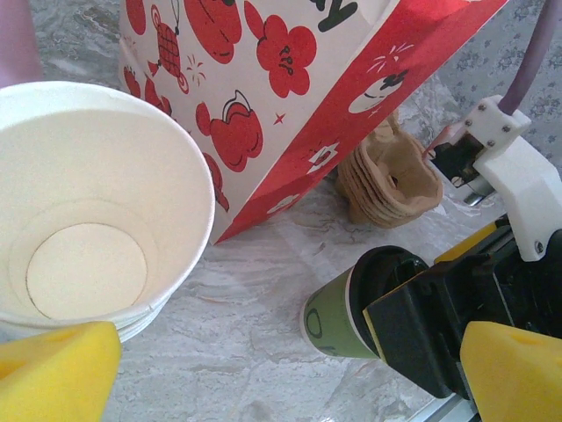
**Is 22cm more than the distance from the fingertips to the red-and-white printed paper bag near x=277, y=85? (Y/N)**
Y

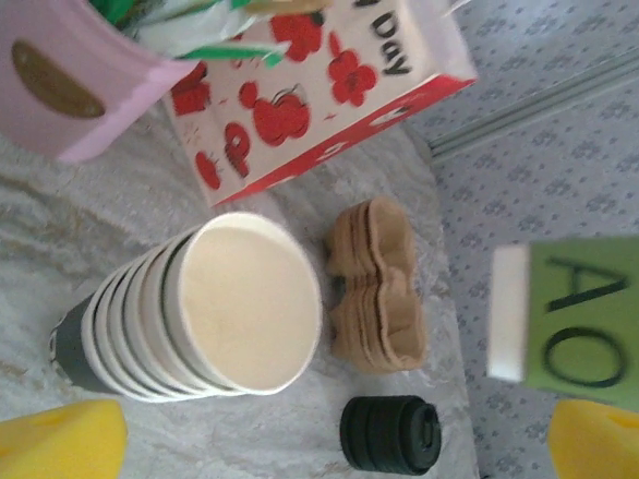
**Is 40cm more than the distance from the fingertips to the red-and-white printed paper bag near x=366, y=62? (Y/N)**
Y

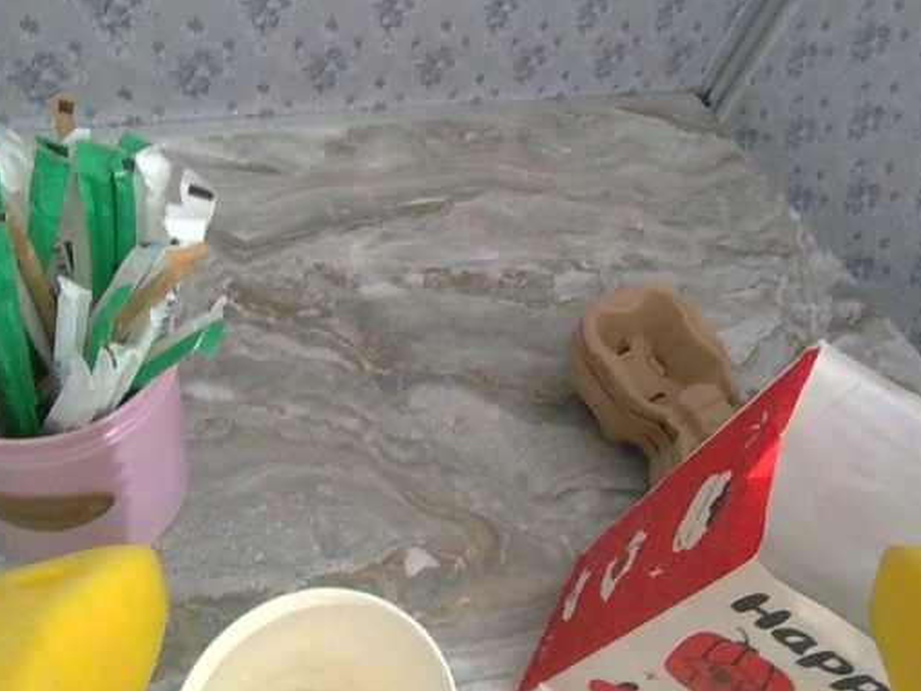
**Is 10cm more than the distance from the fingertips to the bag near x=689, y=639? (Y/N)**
N

